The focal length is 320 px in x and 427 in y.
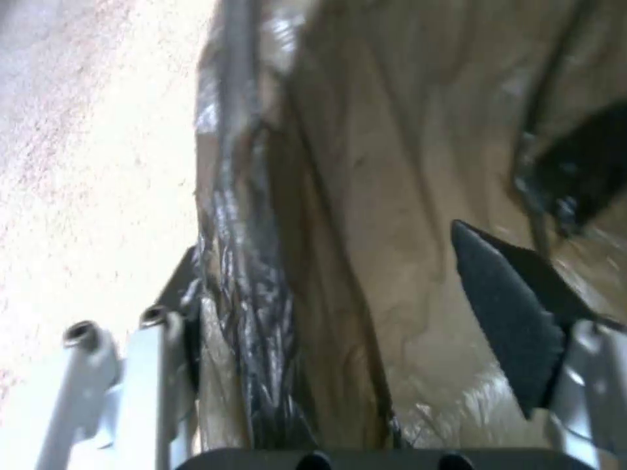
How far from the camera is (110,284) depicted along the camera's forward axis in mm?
311

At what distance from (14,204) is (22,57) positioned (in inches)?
6.82

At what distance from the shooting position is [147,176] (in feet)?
1.141

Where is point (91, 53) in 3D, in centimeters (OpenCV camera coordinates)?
(-29.1, -18.0, 41.0)

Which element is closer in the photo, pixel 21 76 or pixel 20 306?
pixel 20 306

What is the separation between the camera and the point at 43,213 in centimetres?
34.2

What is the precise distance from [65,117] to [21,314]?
0.180 meters

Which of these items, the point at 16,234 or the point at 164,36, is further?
the point at 164,36

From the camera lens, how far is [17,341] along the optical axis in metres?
0.301

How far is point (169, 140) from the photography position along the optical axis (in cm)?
36.2

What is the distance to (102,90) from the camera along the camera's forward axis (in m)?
0.389

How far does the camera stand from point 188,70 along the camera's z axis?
1.292ft

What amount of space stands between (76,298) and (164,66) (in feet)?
0.744

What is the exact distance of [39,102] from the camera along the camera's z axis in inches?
15.33

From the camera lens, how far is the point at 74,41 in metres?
0.418

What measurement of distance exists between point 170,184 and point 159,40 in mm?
171

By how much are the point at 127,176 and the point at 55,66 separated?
0.593ft

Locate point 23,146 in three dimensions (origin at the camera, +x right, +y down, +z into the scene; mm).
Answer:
(-342, -81, 371)

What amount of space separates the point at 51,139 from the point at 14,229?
8.8 centimetres

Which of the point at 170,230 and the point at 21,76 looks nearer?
the point at 170,230

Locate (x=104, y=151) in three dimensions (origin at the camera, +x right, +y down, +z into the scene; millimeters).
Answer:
(-240, -75, 360)
